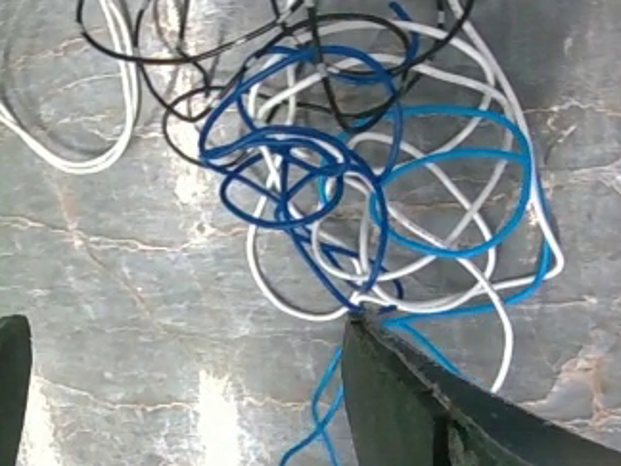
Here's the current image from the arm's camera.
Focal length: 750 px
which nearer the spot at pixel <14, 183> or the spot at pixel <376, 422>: spot at pixel <376, 422>
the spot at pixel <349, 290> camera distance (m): 0.240
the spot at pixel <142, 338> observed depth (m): 0.266
